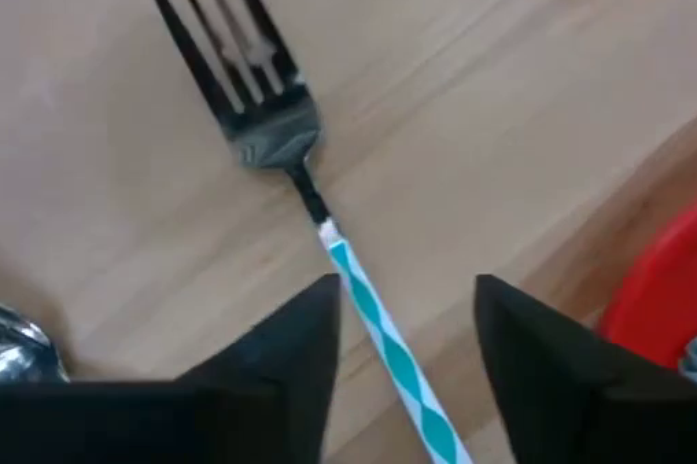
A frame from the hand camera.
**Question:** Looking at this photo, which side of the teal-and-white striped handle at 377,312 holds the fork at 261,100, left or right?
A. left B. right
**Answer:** A

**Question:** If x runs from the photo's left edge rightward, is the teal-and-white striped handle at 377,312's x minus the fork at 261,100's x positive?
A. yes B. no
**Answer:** A

